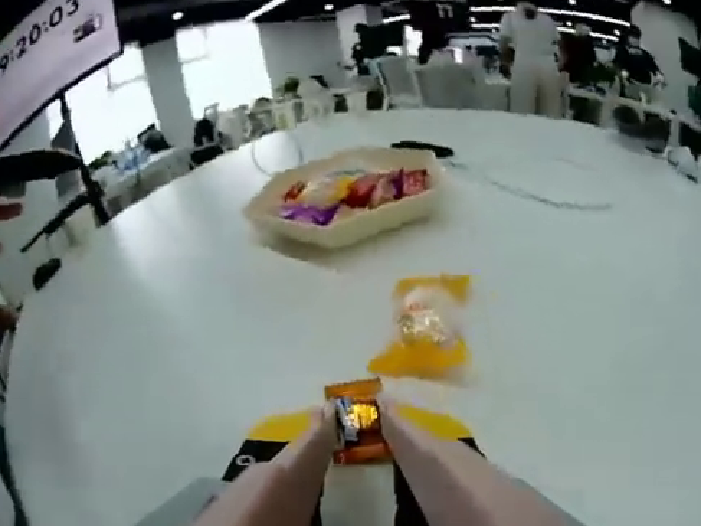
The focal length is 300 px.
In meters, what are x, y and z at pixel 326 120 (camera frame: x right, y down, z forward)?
(-0.068, -0.387, 0.764)

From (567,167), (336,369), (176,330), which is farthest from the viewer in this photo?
(567,167)

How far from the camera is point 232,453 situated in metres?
0.137

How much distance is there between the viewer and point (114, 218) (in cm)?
50.4

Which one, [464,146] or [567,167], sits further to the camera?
[464,146]

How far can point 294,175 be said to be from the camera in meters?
0.355

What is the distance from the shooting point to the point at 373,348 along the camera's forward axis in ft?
0.600

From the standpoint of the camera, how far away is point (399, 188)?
292 mm

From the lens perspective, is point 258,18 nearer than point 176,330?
No

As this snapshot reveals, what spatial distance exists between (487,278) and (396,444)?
6.31 inches

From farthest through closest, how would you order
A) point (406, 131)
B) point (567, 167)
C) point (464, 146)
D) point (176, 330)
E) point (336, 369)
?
1. point (406, 131)
2. point (464, 146)
3. point (567, 167)
4. point (176, 330)
5. point (336, 369)

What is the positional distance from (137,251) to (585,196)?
0.588 m

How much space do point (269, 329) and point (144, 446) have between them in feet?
0.416

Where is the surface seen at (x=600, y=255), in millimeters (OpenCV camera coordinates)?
(223, -8, 205)

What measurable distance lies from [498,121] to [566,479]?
67.8cm

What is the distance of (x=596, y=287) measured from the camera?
0.592 ft

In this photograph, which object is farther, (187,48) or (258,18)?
(258,18)

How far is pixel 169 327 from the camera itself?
224mm

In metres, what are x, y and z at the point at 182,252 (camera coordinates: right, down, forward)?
(-0.196, -0.012, 0.318)

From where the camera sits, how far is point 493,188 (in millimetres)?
321

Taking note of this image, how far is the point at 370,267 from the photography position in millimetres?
245

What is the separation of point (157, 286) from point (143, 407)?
0.485 feet

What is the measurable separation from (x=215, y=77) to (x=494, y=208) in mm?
4657
